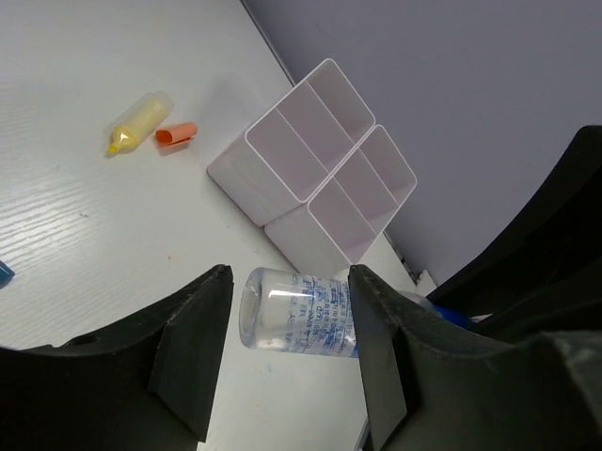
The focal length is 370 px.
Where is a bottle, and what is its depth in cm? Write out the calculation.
Pixel: (155, 107)
Opposite edges: (128, 114), (148, 134)
Span in the image = sqrt((148 - 128)^2 + (134 - 114)^2) = 28 px
Physical span ≈ 2.5 cm
Distance = focal length * physical span / span in the image = 370 * 2.5 / 28 = 33.0 cm
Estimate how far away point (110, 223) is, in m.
0.298
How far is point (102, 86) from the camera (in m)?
0.341
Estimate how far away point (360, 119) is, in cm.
45.3
